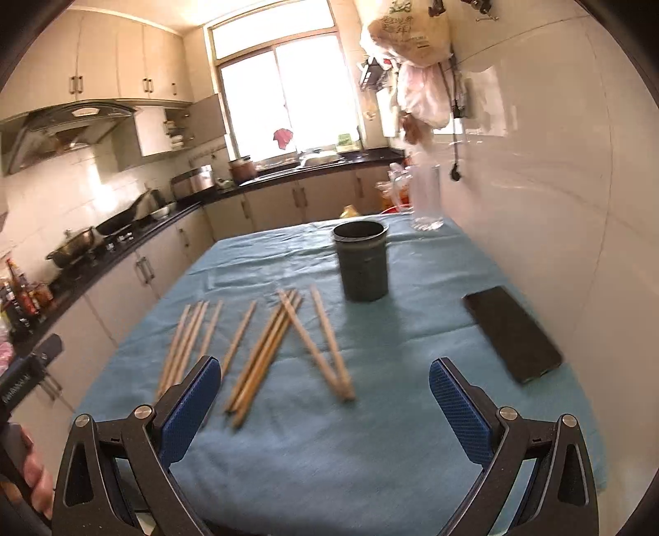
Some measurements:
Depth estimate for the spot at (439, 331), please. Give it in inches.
11.3 in
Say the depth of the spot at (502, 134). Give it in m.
0.381 m
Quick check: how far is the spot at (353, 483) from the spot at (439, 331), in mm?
203 mm
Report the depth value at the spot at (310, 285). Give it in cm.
43.4 cm
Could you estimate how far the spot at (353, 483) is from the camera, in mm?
157 mm
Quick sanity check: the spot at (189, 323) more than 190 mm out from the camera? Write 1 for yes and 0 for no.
1
